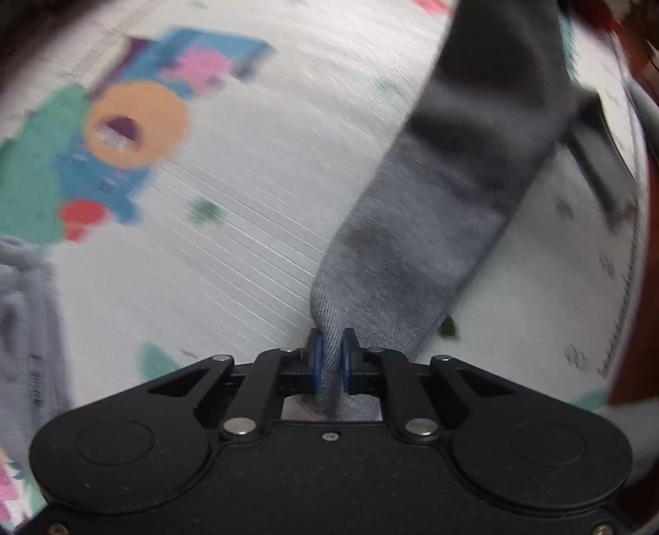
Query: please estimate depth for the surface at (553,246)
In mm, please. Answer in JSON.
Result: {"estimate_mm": 221}
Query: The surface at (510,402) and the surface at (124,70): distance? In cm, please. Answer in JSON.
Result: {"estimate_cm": 46.2}
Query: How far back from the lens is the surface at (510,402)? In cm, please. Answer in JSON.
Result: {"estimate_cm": 6.2}
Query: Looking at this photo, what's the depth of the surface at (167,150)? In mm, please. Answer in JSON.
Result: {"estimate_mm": 235}
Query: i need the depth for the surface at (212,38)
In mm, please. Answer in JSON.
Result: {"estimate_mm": 264}
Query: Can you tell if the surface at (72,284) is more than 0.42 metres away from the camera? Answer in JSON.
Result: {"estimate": false}
